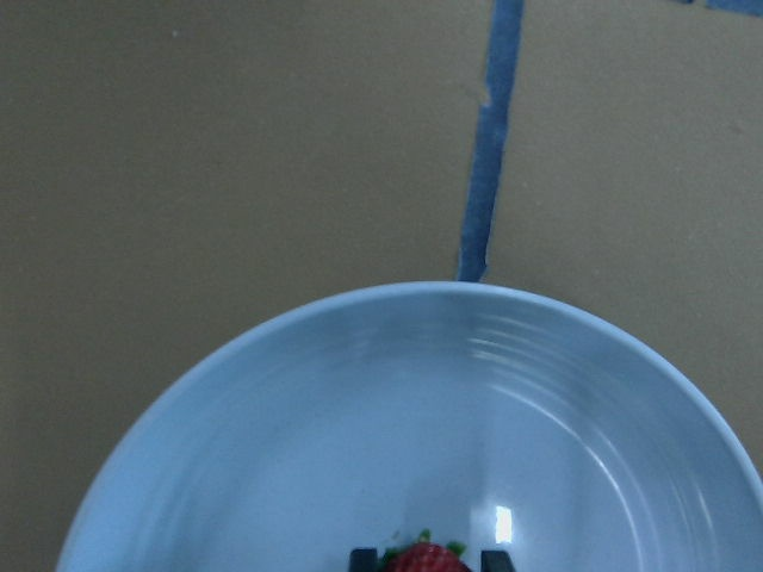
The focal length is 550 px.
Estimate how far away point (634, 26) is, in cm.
17.2
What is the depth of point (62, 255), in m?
0.162
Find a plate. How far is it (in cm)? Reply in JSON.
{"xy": [453, 381], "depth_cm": 16.6}
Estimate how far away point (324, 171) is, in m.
0.166
